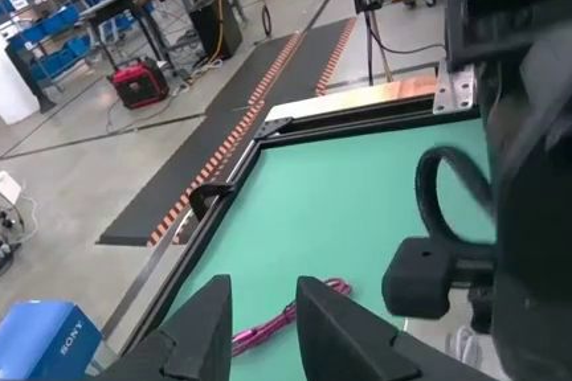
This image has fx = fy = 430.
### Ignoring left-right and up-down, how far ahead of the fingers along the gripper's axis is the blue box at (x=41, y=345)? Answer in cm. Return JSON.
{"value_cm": 14.7}

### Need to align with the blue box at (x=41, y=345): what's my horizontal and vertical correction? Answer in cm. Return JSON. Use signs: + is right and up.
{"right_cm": -13.7, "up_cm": -12.6}

